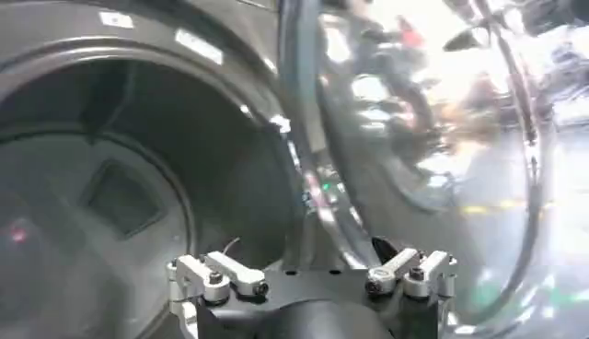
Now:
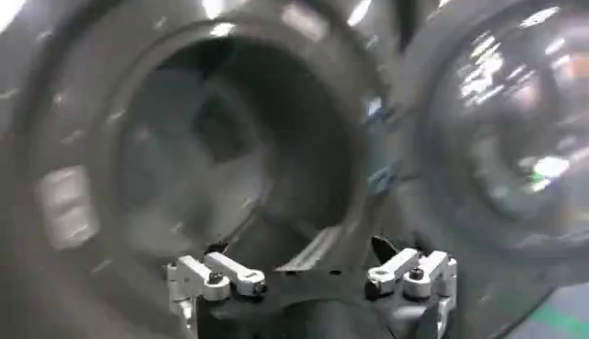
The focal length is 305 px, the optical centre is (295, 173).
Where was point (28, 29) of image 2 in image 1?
out of view
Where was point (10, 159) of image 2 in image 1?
out of view
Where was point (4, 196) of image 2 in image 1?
out of view
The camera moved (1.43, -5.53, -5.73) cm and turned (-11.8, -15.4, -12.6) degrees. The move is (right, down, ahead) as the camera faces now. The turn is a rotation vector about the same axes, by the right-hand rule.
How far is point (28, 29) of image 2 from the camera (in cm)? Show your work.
Match in image 1: out of view, so can't triangulate
Depth by eye ≈ 30.6 cm
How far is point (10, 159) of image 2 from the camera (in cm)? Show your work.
Match in image 1: out of view, so can't triangulate
Depth by eye ≈ 30.6 cm
